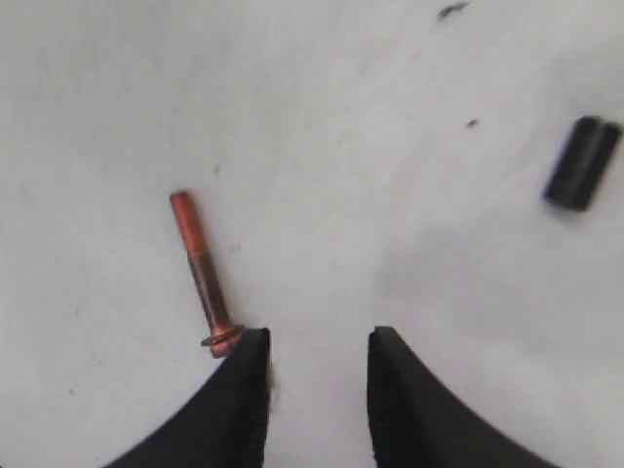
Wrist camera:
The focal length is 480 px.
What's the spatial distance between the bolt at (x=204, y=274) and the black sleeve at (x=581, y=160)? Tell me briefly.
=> That's roughly 15.7 centimetres.
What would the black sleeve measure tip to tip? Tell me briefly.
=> My estimate is 3.6 centimetres.
